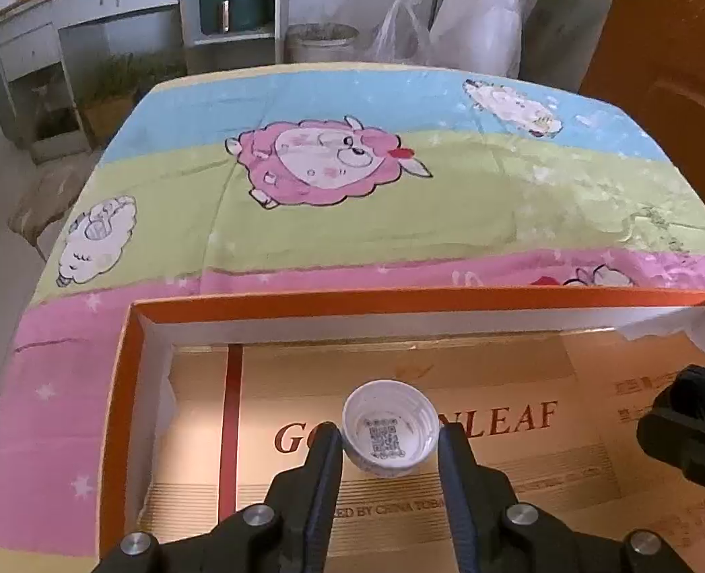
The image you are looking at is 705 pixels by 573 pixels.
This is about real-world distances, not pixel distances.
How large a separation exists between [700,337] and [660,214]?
136 mm

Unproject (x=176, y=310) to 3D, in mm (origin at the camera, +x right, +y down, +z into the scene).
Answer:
(-68, 8, 150)

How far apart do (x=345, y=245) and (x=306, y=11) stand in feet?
5.664

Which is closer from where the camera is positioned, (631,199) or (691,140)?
(631,199)

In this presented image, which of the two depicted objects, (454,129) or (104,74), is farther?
(104,74)

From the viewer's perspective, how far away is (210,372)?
6.35 inches

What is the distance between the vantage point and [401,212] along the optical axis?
9.10 inches

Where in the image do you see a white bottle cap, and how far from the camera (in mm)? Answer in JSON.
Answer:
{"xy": [390, 416], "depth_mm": 126}

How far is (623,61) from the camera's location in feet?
2.039

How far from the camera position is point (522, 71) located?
1.255 metres

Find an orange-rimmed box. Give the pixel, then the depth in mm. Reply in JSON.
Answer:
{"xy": [396, 300], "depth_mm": 156}

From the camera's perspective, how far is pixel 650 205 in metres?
0.269

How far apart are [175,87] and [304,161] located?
0.671 ft

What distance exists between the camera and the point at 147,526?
0.384 feet

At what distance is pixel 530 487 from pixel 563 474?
1.6cm

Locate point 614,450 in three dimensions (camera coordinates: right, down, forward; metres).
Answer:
(0.110, 0.068, 0.139)

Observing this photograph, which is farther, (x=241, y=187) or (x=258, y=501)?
(x=241, y=187)

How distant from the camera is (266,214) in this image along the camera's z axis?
0.227 m

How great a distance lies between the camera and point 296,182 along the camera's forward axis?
246 mm
